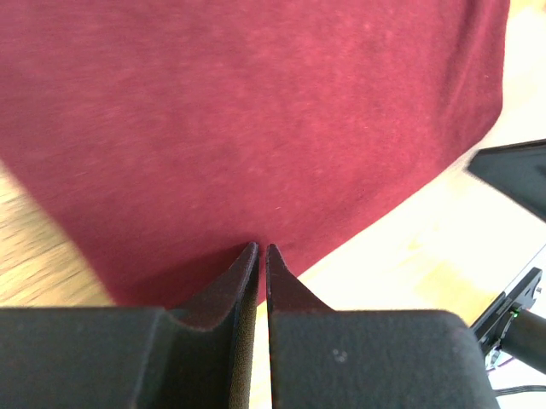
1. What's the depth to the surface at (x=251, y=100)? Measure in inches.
About 5.1 in.
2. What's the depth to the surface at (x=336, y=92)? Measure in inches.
About 6.0 in.
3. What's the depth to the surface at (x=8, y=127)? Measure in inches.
About 3.6 in.
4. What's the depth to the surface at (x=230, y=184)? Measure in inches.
About 5.3 in.
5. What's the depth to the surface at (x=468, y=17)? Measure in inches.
About 7.5 in.
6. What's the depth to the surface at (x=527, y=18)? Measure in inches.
About 9.7 in.
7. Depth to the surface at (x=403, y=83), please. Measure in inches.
About 7.0 in.
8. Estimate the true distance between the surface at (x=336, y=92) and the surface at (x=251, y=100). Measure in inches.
About 1.8 in.
